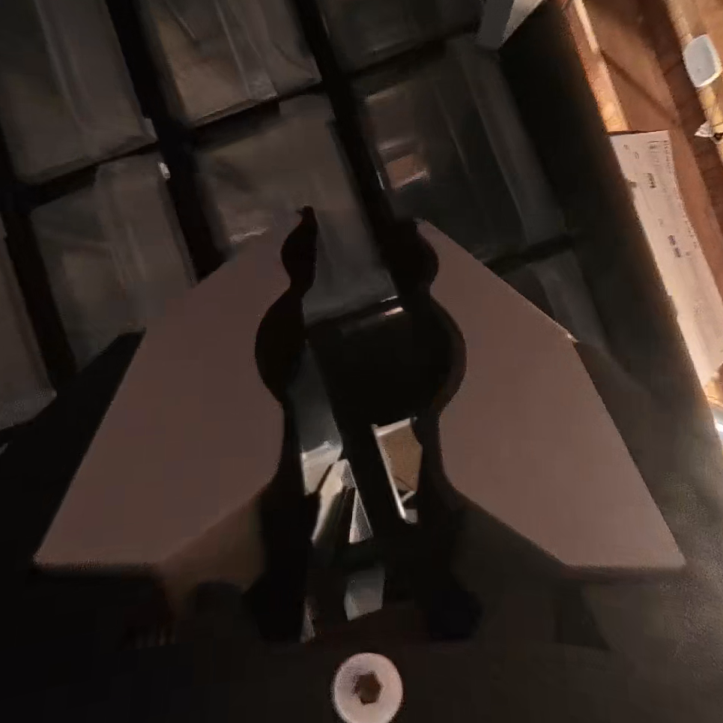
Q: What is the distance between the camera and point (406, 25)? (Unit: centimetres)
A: 14.2 cm
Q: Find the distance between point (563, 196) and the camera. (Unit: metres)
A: 0.142 m
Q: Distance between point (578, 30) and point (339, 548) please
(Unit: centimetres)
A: 530.0 cm
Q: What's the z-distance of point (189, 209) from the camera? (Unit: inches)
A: 6.1 in
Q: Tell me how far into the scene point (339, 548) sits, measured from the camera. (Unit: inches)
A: 6.4 in
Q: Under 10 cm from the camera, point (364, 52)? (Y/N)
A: N
